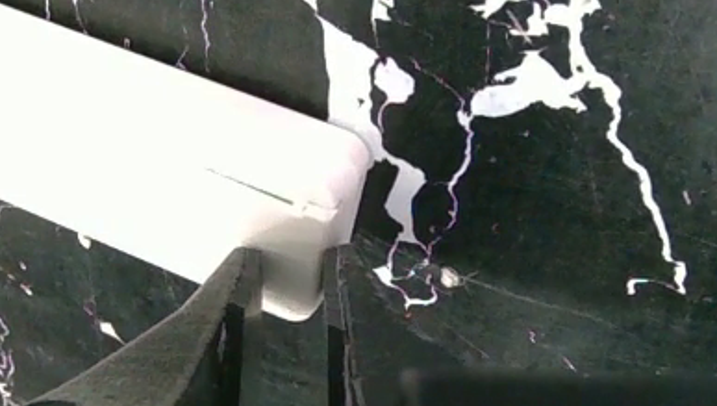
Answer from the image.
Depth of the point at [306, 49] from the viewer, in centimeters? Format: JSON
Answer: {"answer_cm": 14.6}
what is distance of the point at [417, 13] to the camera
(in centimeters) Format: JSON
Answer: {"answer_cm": 13.6}
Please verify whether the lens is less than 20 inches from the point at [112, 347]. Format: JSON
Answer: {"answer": true}
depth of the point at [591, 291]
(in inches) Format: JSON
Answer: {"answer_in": 6.1}
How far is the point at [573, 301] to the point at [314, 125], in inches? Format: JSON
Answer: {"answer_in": 2.4}
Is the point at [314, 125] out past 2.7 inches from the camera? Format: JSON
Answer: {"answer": true}
